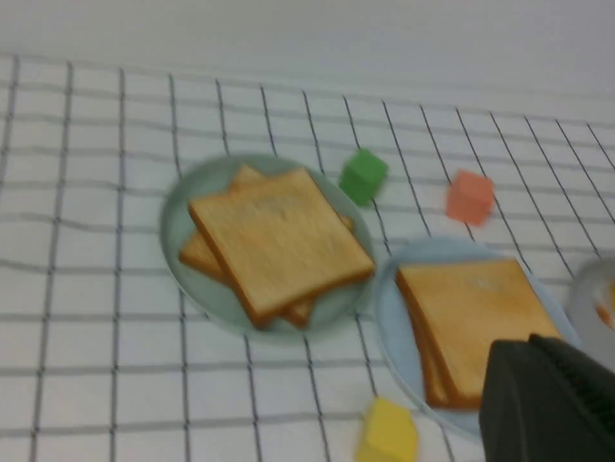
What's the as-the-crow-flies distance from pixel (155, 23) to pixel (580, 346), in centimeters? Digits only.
49.7

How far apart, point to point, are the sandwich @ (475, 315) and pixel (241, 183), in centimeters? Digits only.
23.8

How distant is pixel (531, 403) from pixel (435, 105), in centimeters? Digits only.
67.4

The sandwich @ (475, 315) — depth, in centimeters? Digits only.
47.8

